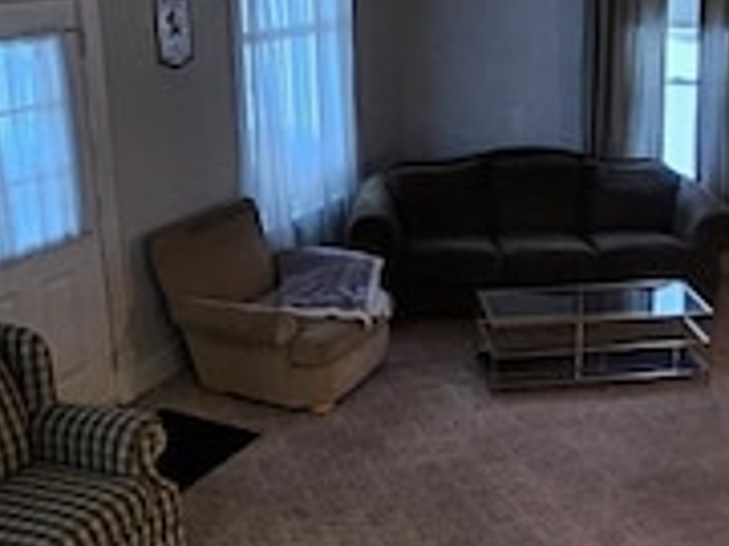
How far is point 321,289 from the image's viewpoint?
16.0ft

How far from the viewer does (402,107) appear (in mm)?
6519

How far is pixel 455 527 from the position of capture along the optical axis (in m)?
3.68

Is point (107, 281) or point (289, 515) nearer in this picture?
point (289, 515)

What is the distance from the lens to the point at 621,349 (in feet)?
15.8

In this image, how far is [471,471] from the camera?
4.04m

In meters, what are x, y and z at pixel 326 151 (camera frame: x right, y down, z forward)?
(-0.18, -0.66, 5.81)

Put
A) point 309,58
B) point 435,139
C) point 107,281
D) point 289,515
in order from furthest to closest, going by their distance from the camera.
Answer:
1. point 435,139
2. point 309,58
3. point 107,281
4. point 289,515

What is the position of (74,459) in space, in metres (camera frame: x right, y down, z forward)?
(-0.87, 0.57, 3.44)

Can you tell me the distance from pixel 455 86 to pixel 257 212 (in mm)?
1883

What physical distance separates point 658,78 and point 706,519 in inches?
120

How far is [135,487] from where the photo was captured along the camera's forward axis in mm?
3327

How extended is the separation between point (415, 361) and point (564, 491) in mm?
1353

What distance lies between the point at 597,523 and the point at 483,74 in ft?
11.2

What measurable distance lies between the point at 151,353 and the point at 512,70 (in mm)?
2808

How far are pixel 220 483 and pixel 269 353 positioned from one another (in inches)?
26.8

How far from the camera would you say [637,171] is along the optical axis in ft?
19.0

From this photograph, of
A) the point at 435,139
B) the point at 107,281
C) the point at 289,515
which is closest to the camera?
the point at 289,515

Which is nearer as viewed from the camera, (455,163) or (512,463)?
(512,463)

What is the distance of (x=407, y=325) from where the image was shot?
5.53m

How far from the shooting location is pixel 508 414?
4.48 meters

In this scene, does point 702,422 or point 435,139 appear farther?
point 435,139

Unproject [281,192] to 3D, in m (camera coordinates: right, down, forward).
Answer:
(-0.39, -0.42, 5.46)
